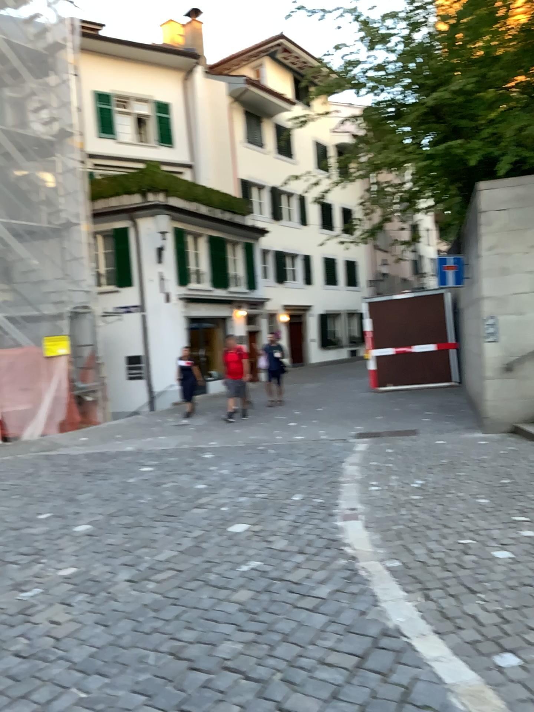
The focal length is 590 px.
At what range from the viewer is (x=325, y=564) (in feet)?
12.5

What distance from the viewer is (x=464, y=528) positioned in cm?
419

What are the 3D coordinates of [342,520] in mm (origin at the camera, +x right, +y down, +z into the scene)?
(601, 1355, 4684)

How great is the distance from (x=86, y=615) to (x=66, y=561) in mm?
937

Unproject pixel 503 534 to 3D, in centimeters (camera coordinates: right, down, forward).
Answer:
(160, 125, 400)

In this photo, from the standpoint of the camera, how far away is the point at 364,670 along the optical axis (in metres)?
2.56

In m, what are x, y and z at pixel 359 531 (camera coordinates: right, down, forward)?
(0.69, 1.35, 4.39)

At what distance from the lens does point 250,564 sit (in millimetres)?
3867

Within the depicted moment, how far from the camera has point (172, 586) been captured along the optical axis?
11.7 ft

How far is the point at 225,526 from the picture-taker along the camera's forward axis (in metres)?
4.74

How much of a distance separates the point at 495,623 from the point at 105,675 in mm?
1815

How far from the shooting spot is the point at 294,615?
3.11 meters

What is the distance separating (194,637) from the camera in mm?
2928

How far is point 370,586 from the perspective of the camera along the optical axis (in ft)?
11.2
